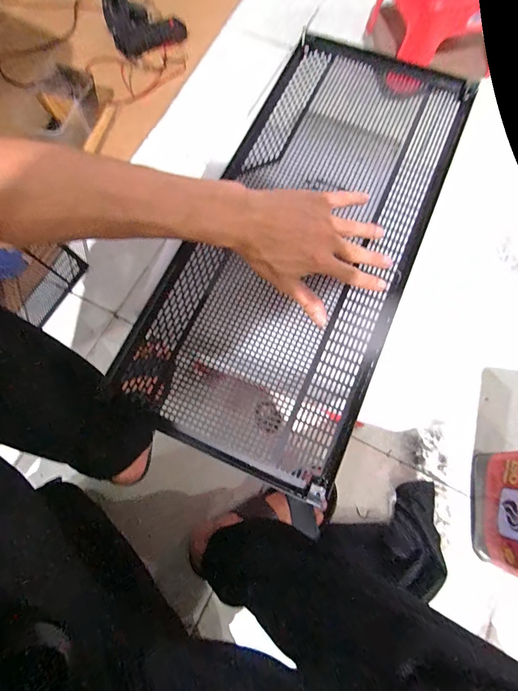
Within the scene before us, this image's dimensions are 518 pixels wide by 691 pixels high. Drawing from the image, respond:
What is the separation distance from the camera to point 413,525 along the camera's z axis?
545 millimetres

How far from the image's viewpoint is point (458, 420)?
60.6 cm

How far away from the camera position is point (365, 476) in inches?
23.15

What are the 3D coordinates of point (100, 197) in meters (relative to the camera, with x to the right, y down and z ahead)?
(-0.111, -0.103, 0.241)

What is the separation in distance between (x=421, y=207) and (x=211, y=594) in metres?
0.625

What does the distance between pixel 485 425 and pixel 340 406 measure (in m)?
0.416

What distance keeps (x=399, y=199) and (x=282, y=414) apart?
0.281 metres

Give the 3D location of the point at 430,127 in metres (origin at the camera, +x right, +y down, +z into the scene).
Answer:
(0.212, -0.269, 0.426)

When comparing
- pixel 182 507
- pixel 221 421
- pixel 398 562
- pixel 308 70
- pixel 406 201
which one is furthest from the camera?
pixel 182 507

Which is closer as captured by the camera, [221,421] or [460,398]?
[221,421]

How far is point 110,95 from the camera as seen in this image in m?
0.800

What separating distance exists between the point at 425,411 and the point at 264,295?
41.9 cm

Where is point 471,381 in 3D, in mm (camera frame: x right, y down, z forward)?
(384, 66, 626)

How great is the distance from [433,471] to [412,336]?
0.238m

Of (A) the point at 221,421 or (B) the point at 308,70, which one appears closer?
(A) the point at 221,421

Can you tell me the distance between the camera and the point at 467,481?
0.577 metres

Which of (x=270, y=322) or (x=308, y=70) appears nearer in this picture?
(x=270, y=322)

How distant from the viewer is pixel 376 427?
1.988ft

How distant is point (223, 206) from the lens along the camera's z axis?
0.974 ft

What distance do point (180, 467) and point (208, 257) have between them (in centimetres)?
38.5

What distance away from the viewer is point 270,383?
345 millimetres

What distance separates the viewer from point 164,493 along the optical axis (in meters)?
0.586

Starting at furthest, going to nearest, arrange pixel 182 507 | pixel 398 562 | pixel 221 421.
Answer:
pixel 182 507 > pixel 398 562 > pixel 221 421
